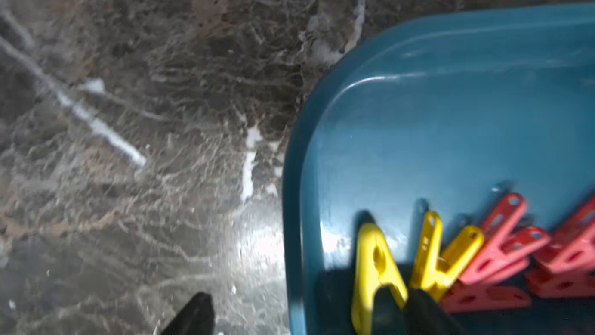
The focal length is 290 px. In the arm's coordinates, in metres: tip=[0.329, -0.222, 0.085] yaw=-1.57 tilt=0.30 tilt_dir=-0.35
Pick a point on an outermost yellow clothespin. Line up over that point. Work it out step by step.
Outermost yellow clothespin: at (374, 273)
Going straight down, the gripper lands at: (305, 302)
Error right in the picture ≈ 0.042 m
Error up in the picture ≈ -0.028 m (measured in the arm's xy plane; from this camera angle, the point appears above the landing spot)
Picture right, in the arm's axes = (cos(yaw), sin(yaw)) = (cos(-1.57), sin(-1.57)) = (0.001, -1.000)
Picture up, in the arm's axes = (-sin(yaw), cos(yaw)) = (1.000, 0.001)
Move = error right · picture right + error up · picture up = 0.042 · (0.001, -1.000) + (-0.028) · (1.000, 0.001) = (-0.028, -0.042) m
Target = tip + move = (0.329, -0.222) + (-0.028, -0.042) = (0.301, -0.264) m
Length of the move = √((-0.028)² + (-0.042)²) = 0.050 m
Lined up to begin with (within 0.02 m)? 0.050 ≥ 0.02, so no
